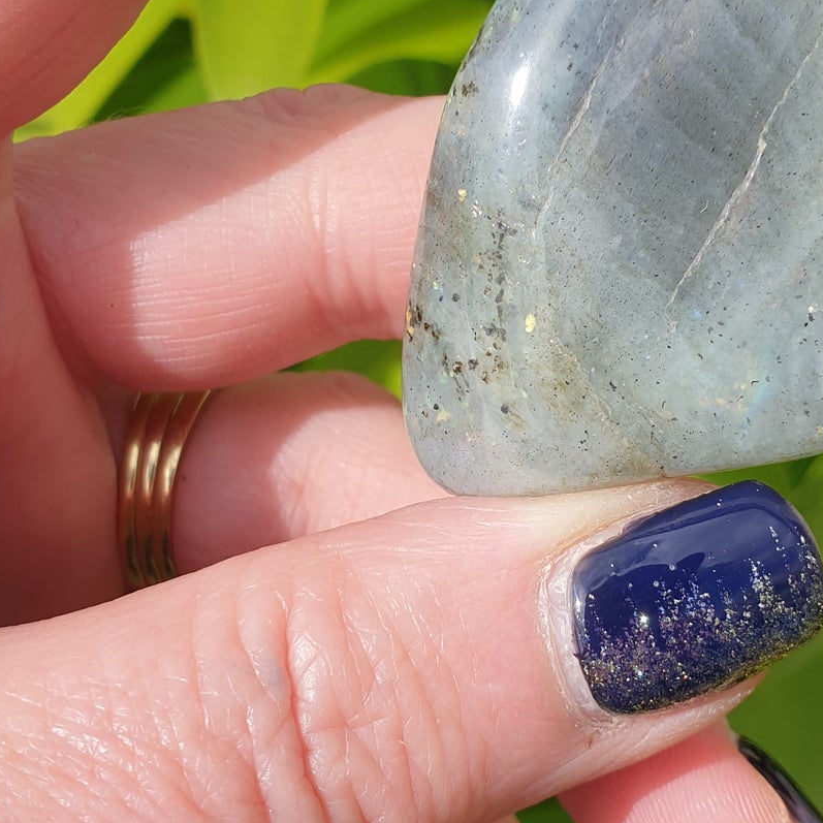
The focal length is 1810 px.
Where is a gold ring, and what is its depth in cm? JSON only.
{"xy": [152, 482], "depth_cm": 13.1}
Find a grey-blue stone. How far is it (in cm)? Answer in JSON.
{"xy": [659, 176], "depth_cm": 9.2}
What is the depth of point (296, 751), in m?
0.090
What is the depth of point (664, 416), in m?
0.095
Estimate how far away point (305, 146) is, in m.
0.127
